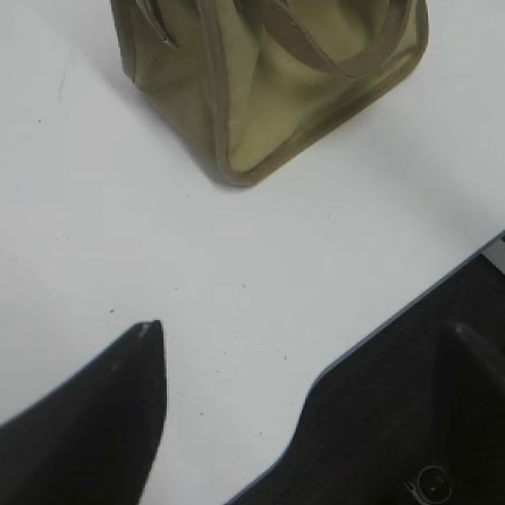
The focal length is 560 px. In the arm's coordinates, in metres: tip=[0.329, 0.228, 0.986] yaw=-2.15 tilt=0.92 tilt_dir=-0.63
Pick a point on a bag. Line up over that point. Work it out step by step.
Bag: pixel (255, 53)
Spot straight below the gripper: (267, 494)
Offset right in the picture ≈ -0.018 m
Offset up in the picture ≈ 0.254 m
Picture right, in the arm's axes = (cos(yaw), sin(yaw)) = (cos(-2.15), sin(-2.15)) = (-0.547, -0.837)
Picture up, in the arm's axes = (-sin(yaw), cos(yaw)) = (0.837, -0.547)
Move = offset right · picture right + offset up · picture up = -0.018 · (-0.547, -0.837) + 0.254 · (0.837, -0.547) = (0.222, -0.124) m
New position = tip + move = (0.329, 0.228) + (0.222, -0.124) = (0.551, 0.104) m
Distance to move = √(0.222² + (-0.124)²) = 0.254 m
Lined up to begin with (within 0.02 m)? 0.254 ≥ 0.02, so no
